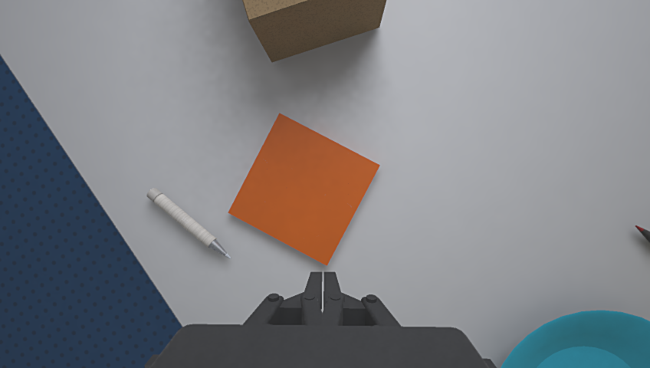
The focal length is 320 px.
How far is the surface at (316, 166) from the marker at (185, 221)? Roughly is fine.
Roughly 130 millimetres.

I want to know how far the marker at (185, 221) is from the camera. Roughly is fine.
Roughly 289 millimetres.

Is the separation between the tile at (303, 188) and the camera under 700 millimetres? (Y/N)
Y.

